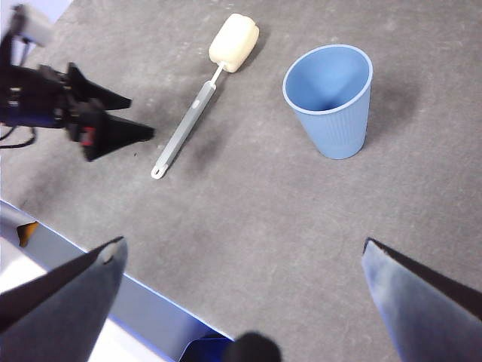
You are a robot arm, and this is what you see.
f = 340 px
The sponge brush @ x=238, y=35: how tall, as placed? 0.050 meters
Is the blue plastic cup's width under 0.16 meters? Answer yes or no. Yes
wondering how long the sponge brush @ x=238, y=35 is 0.081 meters
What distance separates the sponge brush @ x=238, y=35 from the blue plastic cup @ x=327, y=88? 0.187 meters
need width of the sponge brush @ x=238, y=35 0.052 meters
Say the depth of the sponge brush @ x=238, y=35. 0.486 meters
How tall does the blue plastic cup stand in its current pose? 0.110 meters
